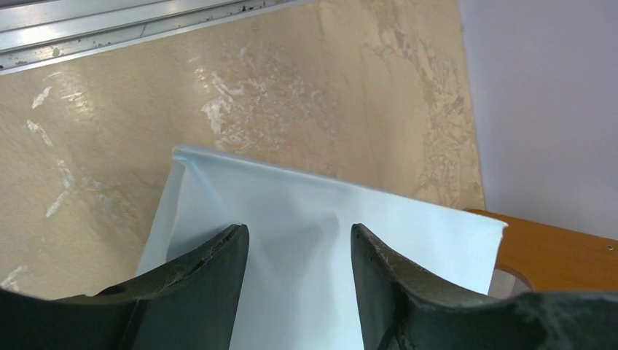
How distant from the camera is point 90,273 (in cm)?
20.6

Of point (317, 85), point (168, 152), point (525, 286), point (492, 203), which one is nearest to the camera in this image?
point (168, 152)

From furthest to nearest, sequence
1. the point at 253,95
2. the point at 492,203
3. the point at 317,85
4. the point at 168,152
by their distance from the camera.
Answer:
the point at 492,203 → the point at 317,85 → the point at 253,95 → the point at 168,152

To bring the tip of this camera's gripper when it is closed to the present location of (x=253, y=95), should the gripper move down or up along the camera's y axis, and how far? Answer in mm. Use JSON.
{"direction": "up", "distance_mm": 90}

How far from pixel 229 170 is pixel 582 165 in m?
0.407

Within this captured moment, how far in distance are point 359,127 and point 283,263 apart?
0.632 ft

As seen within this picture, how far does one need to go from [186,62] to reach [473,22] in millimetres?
350

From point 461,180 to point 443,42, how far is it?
0.178 meters

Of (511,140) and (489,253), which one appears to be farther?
(511,140)

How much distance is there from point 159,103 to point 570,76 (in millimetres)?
400

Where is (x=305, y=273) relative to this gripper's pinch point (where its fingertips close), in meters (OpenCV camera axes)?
(0.003, 0.026, 0.014)

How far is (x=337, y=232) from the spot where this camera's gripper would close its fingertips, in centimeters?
2.8

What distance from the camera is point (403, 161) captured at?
13.97 inches

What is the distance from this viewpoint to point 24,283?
188 mm

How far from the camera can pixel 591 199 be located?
0.363m

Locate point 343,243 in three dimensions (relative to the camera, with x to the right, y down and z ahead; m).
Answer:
(0.016, 0.036, 0.170)

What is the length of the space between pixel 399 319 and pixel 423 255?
0.131 meters

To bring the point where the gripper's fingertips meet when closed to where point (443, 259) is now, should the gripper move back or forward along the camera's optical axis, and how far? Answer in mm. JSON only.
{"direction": "forward", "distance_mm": 46}

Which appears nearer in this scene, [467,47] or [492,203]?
[467,47]

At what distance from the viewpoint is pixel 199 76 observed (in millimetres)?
227

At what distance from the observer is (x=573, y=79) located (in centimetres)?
32.8

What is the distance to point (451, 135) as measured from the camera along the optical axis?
39.7cm

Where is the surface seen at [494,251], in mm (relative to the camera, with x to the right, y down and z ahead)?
(122, 50, 210)

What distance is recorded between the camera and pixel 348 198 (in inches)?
6.61

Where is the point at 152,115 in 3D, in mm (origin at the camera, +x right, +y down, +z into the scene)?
(-110, -43, 214)

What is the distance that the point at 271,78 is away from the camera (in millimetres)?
256
